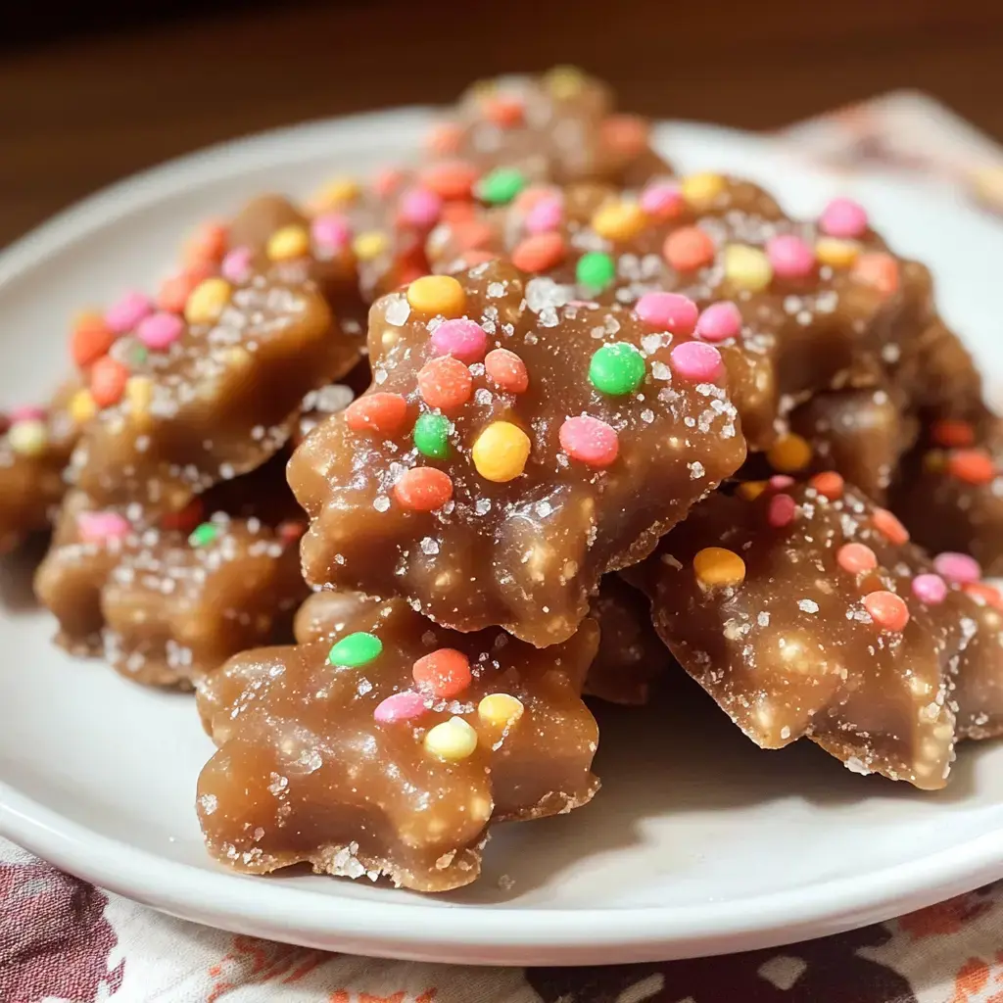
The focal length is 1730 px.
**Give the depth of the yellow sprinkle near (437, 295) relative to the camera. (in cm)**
I'd estimate 20.7 cm.

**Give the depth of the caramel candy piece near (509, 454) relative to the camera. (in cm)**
I'd estimate 19.5 cm.

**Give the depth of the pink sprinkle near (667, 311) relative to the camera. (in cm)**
I'd estimate 21.3 cm.

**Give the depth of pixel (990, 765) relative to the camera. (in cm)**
I'd estimate 21.1 cm.

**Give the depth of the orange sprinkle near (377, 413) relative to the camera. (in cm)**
I'd estimate 19.8 cm.

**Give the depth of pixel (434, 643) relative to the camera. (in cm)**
I'd estimate 20.5 cm.

